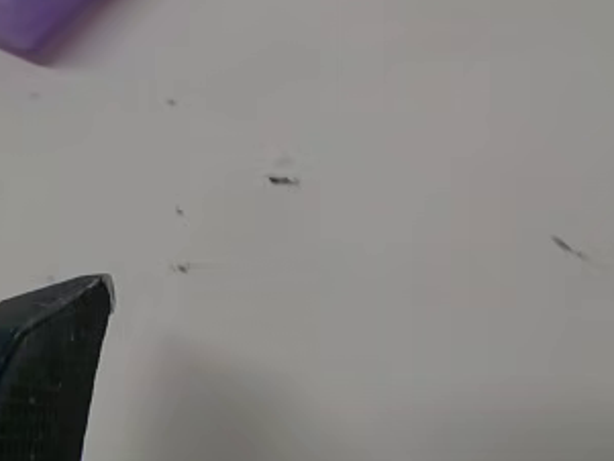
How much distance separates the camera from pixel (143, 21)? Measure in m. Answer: 0.166
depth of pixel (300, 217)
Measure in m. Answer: 0.137
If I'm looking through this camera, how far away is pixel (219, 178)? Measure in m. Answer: 0.145
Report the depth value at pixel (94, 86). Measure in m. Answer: 0.158
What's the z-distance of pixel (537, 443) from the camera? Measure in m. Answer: 0.105
